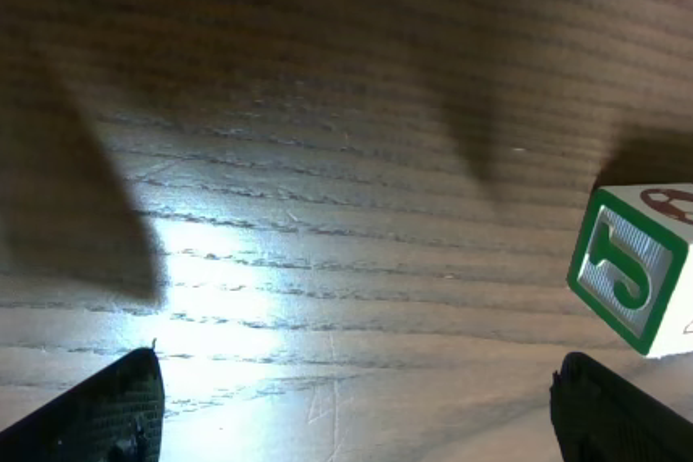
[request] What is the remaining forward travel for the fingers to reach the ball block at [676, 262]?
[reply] about 7 millimetres
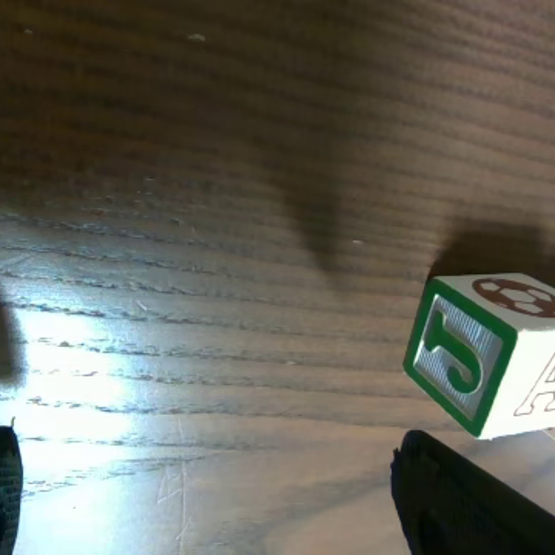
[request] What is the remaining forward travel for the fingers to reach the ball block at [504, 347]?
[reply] about 7 millimetres
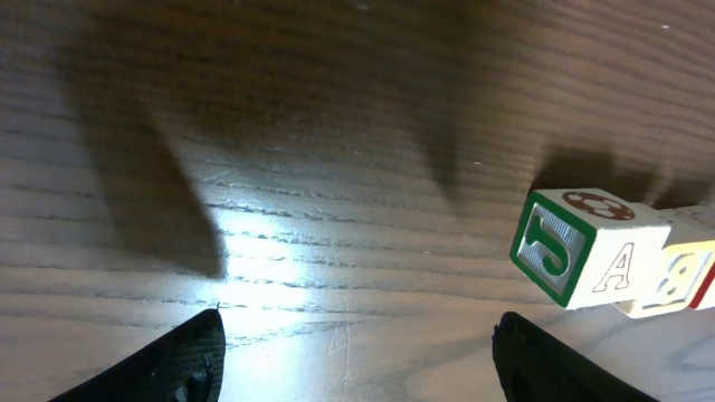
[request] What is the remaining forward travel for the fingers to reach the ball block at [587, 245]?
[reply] about 6 millimetres
